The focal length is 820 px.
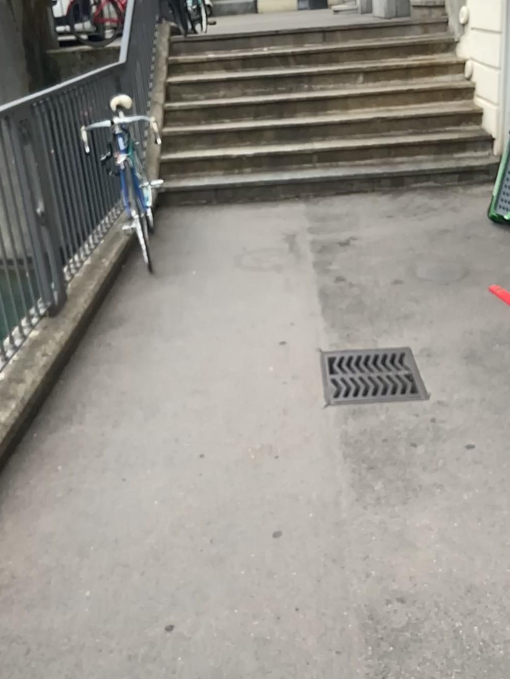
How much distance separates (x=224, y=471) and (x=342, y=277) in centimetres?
221

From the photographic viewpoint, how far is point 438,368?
363cm

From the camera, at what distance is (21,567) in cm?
247

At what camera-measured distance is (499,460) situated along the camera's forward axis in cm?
285

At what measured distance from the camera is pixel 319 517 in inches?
103

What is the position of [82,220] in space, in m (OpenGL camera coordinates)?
(-1.00, 0.69, -4.84)

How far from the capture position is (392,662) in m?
1.99

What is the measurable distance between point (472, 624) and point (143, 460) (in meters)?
1.39

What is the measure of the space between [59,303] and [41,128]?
89 cm

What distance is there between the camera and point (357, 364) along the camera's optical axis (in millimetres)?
3697

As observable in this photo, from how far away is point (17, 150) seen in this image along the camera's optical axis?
3.69 metres

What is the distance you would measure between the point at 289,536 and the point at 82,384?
1.53 m

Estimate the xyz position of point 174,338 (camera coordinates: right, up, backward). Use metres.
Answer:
(-0.41, 0.01, -4.17)

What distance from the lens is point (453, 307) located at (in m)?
4.30

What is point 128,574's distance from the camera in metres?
2.40

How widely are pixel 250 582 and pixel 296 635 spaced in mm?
265

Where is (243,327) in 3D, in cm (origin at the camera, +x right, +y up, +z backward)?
(-6, 6, -426)
